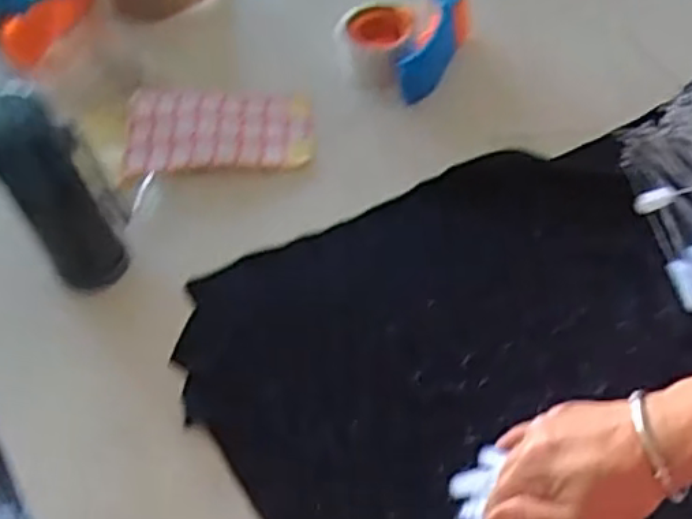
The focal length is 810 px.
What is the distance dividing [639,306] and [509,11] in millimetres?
487

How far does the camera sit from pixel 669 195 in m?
0.680

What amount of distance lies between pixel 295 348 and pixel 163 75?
1.684ft

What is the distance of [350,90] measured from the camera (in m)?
0.932

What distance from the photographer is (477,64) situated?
0.950m

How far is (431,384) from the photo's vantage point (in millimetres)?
708

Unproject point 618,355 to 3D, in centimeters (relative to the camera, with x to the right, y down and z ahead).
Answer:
(24.1, 8.5, 69.5)

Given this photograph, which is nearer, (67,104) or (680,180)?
(680,180)

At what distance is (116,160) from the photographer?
95.3 cm

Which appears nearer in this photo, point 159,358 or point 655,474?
point 655,474

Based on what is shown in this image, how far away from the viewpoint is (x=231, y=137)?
0.935m

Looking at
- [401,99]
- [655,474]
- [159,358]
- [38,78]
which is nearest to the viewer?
[655,474]

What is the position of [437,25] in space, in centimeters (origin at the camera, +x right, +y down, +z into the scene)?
(10.8, -27.5, 95.2)

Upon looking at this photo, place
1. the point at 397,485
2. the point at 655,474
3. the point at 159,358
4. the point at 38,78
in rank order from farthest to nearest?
the point at 38,78, the point at 159,358, the point at 397,485, the point at 655,474

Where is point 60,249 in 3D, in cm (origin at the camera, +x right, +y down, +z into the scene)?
(-25.6, -0.9, 77.0)

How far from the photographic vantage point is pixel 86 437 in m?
0.718

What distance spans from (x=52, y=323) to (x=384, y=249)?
1.040 ft

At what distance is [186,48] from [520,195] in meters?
0.541

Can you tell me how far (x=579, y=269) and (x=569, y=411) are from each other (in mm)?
331

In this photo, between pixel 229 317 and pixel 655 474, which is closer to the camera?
pixel 655 474

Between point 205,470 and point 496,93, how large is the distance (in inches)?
21.62

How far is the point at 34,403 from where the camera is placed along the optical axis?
74.4cm

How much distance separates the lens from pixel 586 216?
2.562 ft
